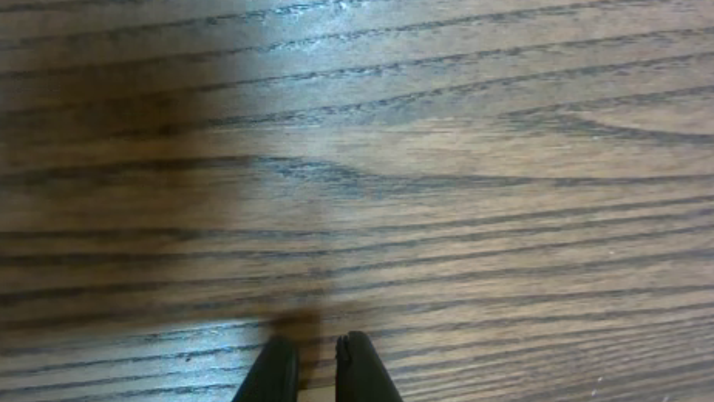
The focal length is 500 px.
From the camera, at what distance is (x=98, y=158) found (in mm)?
88

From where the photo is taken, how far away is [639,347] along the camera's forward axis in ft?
0.474

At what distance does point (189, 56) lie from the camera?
8.9cm

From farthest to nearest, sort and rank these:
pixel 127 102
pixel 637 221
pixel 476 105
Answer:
1. pixel 637 221
2. pixel 476 105
3. pixel 127 102

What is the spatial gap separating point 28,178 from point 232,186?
0.037 meters

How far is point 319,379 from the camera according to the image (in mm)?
116

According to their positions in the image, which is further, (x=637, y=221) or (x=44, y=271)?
(x=637, y=221)

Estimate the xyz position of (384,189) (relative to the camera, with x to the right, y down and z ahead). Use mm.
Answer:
(5, -3, 108)

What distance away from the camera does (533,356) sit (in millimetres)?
133

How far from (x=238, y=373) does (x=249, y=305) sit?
16 millimetres

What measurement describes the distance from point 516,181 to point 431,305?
0.034m

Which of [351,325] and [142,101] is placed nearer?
[142,101]

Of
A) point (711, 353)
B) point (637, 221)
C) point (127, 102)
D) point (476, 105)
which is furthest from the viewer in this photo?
point (711, 353)

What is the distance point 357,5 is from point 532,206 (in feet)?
0.202

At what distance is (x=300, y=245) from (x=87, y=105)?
49 mm

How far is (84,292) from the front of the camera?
0.308ft

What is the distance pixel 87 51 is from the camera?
83 mm

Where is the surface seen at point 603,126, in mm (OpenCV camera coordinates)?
(57, -18, 121)

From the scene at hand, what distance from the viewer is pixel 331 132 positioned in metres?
0.101

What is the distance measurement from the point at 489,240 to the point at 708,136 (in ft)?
0.208

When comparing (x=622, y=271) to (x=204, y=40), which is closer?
(x=204, y=40)

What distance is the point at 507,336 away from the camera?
0.424 feet

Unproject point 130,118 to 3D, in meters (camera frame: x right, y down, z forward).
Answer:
(-0.042, -0.015, 0.088)
